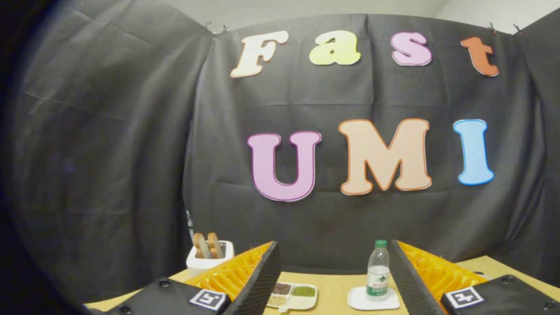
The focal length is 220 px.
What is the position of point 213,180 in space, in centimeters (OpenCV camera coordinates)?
(-30.6, 11.2, 96.0)

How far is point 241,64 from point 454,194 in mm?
1231

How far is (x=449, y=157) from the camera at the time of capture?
0.657m

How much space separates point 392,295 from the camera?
45.5cm

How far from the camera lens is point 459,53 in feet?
2.247

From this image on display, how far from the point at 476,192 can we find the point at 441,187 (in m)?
0.163

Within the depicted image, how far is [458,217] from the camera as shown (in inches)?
23.65

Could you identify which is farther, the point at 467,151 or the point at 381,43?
the point at 381,43

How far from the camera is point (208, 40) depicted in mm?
1211

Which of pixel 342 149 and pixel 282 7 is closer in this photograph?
pixel 342 149

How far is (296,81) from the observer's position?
3.095ft

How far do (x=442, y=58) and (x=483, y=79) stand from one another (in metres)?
0.236

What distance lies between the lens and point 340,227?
755 millimetres

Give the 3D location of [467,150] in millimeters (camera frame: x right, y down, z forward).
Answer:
(713, -33, 625)

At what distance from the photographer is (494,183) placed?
55.0 centimetres

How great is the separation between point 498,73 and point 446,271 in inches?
47.60

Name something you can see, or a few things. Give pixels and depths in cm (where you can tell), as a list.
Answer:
- white coaster (373, 299): 44.0 cm
- white toaster (209, 254): 55.9 cm
- white divided dish (293, 296): 52.1 cm
- water bottle (378, 270)

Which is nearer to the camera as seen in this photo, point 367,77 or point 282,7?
point 367,77
